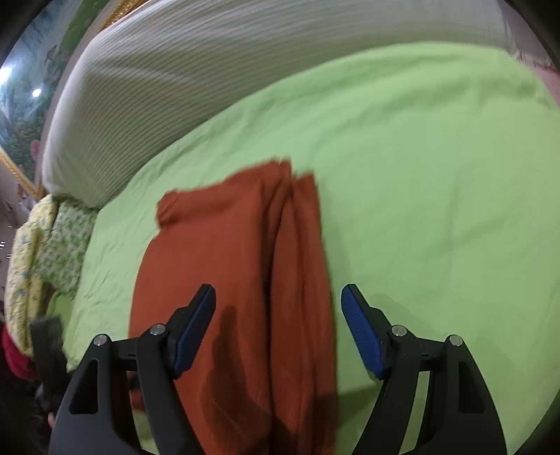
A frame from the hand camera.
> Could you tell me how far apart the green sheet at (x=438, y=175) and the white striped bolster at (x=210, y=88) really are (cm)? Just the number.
33.8
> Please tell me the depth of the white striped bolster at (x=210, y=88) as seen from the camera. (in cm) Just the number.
27.8
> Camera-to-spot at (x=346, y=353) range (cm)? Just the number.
12.9
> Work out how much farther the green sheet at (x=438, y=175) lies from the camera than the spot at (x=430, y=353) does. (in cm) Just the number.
8.2
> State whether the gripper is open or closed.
The gripper is open, with a gap between its two black fingers.
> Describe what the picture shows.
A black two-fingered gripper is over a folded brown cloth lying on a light green sheet, with a long whitish ribbed object behind it and patterned fabric off to the left.
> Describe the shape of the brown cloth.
The brown cloth is roughly rectangular, with an uneven top edge and a fold running down it.
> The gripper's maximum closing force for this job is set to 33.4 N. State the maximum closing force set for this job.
The maximum closing force is set to 33.4 N.
